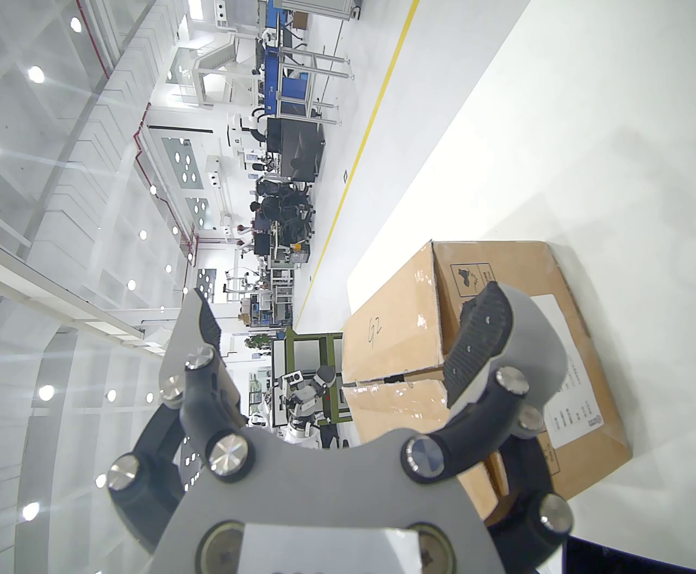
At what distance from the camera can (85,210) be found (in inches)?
142.13

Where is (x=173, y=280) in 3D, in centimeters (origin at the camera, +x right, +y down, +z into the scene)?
(-404.1, 8.3, 615.5)

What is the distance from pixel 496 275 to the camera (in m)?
0.254

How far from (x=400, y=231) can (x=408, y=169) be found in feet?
4.748

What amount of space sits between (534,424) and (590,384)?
0.859 ft

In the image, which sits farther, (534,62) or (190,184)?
(190,184)

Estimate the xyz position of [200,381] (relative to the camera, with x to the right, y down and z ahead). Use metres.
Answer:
(-0.041, 0.030, 0.074)

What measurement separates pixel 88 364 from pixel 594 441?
5964 mm

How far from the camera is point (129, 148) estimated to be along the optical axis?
417.2 cm

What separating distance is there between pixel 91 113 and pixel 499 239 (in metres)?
5.259

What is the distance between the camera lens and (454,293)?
0.236 meters

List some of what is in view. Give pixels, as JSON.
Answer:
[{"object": "box", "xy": [392, 337]}]

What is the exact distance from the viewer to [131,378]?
195.05 inches

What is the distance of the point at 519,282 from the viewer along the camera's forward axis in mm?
256

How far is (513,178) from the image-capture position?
1.095 feet

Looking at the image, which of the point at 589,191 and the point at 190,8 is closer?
the point at 589,191

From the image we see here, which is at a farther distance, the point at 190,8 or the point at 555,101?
the point at 190,8

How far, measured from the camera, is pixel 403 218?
0.629 m
